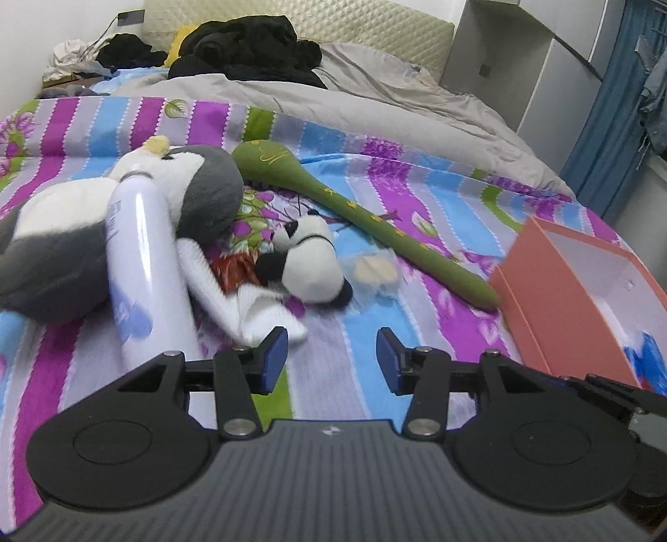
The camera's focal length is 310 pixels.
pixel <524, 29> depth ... 1324 millimetres
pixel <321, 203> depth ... 432 millimetres
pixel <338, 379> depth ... 259 millimetres
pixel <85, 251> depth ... 189 millimetres
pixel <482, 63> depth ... 1687 millimetres
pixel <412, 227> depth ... 446 millimetres
